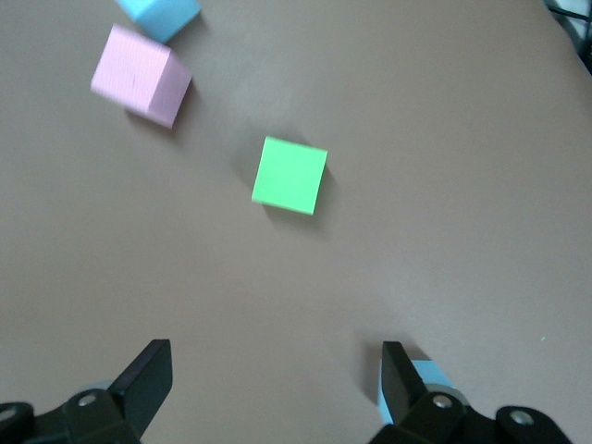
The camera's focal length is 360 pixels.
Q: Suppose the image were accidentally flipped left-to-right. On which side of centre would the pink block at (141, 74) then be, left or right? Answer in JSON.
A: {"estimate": "right"}
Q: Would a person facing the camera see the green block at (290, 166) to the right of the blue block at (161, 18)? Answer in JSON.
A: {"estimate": "no"}
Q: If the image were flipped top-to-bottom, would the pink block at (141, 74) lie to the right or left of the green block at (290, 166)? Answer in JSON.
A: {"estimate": "left"}
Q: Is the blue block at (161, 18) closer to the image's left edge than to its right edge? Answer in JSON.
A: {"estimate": "yes"}
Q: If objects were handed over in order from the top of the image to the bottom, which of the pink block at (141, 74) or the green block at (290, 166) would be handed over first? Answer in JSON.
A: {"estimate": "the pink block"}
